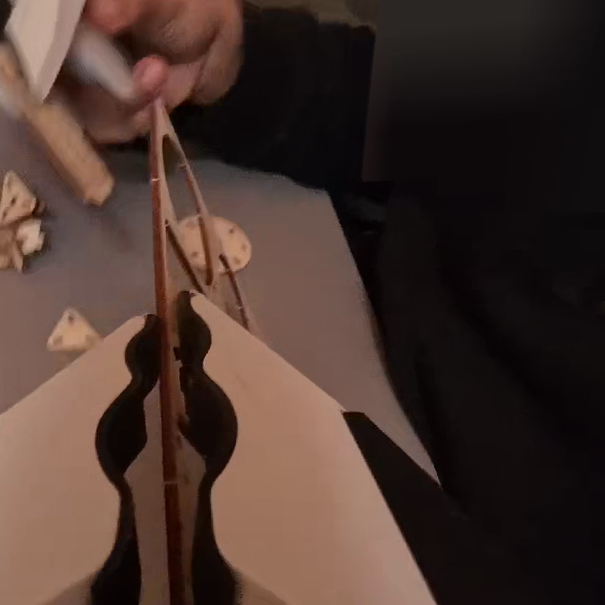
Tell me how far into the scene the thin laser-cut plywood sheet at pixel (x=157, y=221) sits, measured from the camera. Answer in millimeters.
Approx. 162 millimetres

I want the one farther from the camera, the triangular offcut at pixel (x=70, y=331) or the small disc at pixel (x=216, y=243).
The small disc

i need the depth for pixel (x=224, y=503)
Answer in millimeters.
Approx. 77 millimetres

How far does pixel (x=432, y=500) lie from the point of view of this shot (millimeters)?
Approx. 85 millimetres

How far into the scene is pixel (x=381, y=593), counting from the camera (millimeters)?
Approx. 69 millimetres

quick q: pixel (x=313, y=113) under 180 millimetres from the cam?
No

